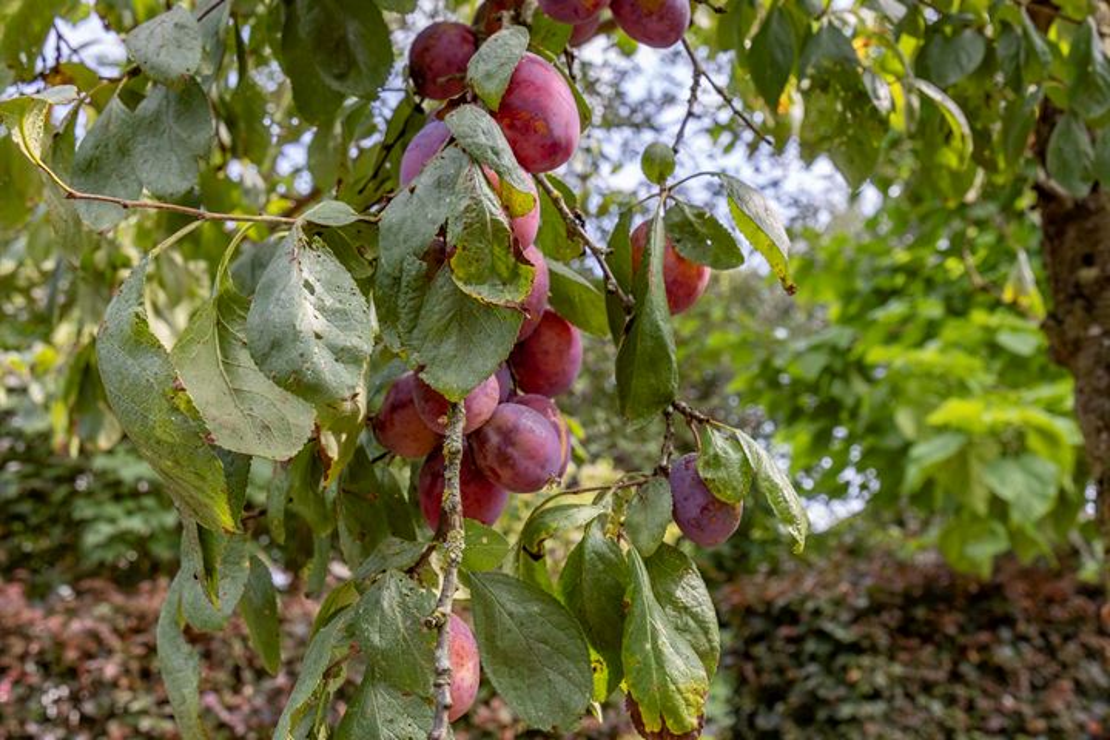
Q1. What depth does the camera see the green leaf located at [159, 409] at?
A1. Approximately 51.2 centimetres.

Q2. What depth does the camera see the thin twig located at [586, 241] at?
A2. Approximately 62.9 centimetres.

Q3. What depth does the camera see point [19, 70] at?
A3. Approximately 86.6 centimetres.

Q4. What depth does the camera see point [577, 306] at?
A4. Approximately 68.7 centimetres.

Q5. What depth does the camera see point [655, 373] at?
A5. Approximately 61.0 centimetres.

